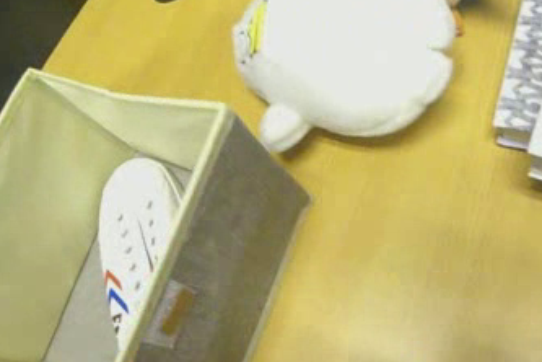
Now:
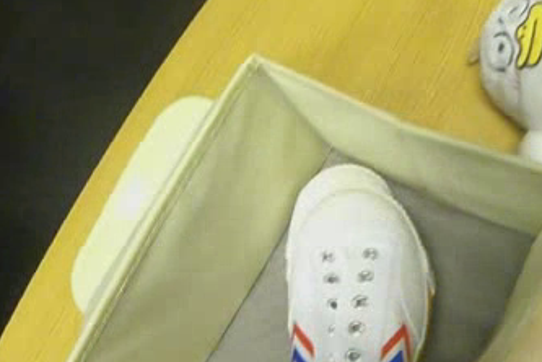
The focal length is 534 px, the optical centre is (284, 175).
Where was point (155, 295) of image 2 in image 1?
out of view
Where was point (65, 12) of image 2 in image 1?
out of view
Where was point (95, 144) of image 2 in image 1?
out of view
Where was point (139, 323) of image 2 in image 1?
out of view
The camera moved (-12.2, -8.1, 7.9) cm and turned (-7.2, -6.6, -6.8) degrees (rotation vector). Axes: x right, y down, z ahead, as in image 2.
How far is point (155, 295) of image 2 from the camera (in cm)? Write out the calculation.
Match in image 1: out of view, so can't triangulate
Depth by eye ≈ 31.7 cm
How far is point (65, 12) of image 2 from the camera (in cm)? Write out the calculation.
Match in image 1: out of view, so can't triangulate
Depth by eye ≈ 82.7 cm
